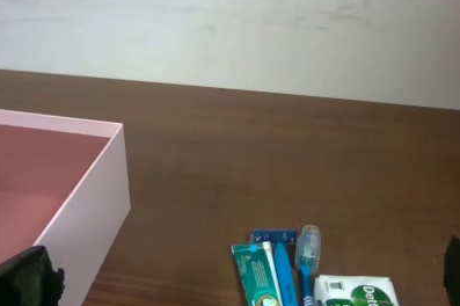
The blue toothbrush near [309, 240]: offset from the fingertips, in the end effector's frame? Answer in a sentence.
Shift 6.2 centimeters to the right, 13.9 centimeters down and 17.0 centimeters forward.
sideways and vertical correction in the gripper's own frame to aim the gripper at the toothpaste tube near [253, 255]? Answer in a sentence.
To center the toothpaste tube near [253, 255] on the tool axis, the gripper moves 1.5 centimeters to the right and 15.0 centimeters down.
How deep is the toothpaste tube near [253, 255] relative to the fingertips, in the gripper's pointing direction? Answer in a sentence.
The toothpaste tube near [253, 255] is 16.4 centimeters ahead.
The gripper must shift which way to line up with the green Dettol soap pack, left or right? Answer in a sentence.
It's right for the green Dettol soap pack.
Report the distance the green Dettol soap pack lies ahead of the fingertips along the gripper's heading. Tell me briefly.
Approx. 11.0 centimeters.
